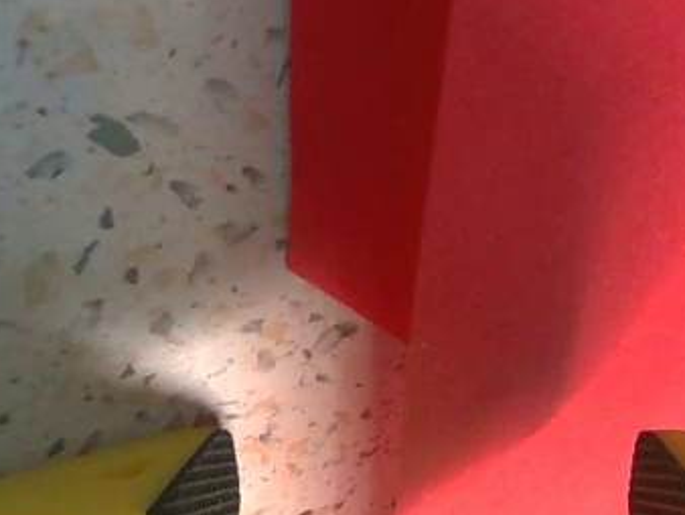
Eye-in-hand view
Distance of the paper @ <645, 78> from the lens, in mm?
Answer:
The paper @ <645, 78> appears at a camera distance of 84 mm.
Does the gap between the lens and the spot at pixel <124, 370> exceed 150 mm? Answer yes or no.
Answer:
no
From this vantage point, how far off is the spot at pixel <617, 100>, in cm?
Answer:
Measured from the camera, the spot at pixel <617, 100> is 8.2 cm away.
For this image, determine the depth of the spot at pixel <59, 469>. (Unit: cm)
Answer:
From where the picture was taken, the spot at pixel <59, 469> is about 8.2 cm away.
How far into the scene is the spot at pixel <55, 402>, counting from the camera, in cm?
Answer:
In camera coordinates, the spot at pixel <55, 402> has a depth of 8.3 cm.
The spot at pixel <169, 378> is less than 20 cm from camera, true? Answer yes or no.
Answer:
yes
